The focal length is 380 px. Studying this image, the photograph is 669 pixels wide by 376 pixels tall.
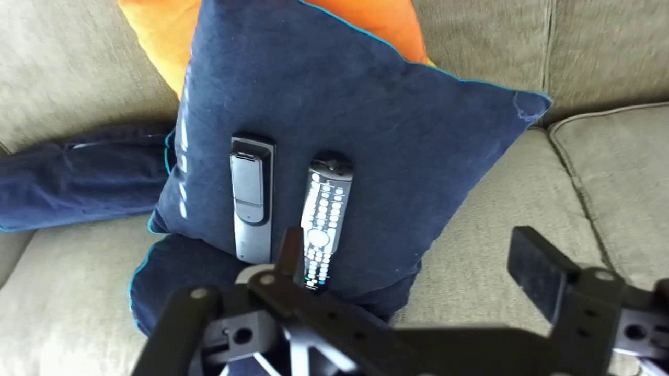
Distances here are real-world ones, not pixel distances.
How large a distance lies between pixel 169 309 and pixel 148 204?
0.719 metres

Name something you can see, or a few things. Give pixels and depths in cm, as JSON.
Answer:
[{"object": "button remote", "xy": [324, 209], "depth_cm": 43.3}]

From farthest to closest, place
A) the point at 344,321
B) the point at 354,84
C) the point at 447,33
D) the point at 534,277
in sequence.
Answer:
the point at 447,33, the point at 354,84, the point at 534,277, the point at 344,321

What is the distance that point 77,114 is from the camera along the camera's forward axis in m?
0.745

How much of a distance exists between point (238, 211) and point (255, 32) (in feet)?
0.679

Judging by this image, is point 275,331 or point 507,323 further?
point 507,323

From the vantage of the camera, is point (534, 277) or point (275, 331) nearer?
point (275, 331)

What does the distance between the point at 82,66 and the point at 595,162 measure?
3.062 ft

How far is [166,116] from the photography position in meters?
0.746

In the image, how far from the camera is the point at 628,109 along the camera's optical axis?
0.711m

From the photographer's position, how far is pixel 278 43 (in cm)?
39.9

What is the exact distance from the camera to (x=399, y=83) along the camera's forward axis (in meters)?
0.427

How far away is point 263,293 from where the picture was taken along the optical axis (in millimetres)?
108

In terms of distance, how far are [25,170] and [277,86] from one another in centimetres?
61.3

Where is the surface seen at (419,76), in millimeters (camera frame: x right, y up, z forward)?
(94, 131, 438)

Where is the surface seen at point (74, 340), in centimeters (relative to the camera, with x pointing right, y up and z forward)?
(-46.3, -26.4, 67.6)

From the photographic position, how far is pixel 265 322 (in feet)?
0.371

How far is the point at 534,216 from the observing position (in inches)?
25.46
